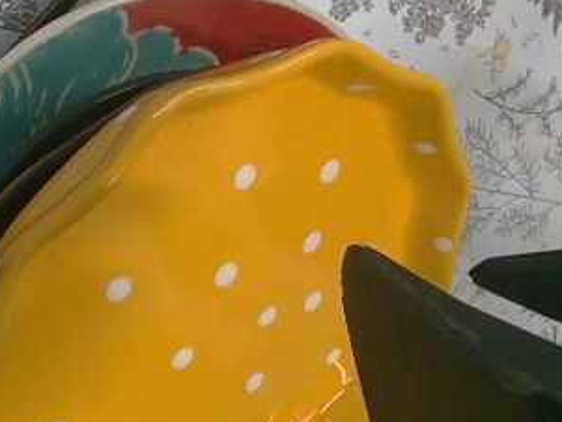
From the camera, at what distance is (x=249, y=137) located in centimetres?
19.9

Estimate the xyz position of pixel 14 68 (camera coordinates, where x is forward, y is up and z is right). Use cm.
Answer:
(19.7, 4.0, -7.5)

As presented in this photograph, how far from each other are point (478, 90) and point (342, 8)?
0.102m

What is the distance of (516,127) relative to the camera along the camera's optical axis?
15.98 inches

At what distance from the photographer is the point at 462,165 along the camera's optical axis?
25.5cm

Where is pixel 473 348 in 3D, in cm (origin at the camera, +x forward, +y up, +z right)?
(9.5, -1.7, 2.3)

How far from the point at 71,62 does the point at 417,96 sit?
103mm

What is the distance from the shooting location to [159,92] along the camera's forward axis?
0.168 meters

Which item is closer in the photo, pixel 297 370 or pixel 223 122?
pixel 223 122

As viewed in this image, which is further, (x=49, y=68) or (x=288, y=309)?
(x=288, y=309)

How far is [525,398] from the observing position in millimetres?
78

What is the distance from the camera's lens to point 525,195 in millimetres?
431

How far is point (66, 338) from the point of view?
186mm

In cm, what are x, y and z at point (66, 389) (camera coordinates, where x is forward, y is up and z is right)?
(19.5, -4.9, -5.8)

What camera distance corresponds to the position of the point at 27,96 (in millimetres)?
204

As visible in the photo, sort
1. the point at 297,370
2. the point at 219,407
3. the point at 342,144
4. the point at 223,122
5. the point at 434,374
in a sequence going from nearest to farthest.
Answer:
the point at 434,374 < the point at 223,122 < the point at 342,144 < the point at 219,407 < the point at 297,370

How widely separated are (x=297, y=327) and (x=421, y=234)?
0.058 metres

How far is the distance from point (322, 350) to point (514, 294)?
0.090 meters

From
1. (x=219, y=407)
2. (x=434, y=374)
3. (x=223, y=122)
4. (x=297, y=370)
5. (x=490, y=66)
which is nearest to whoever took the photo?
(x=434, y=374)

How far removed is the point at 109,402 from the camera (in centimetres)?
21.1

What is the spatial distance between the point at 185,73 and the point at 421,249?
11.0 cm

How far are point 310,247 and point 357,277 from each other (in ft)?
0.340

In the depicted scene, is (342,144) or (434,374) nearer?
(434,374)
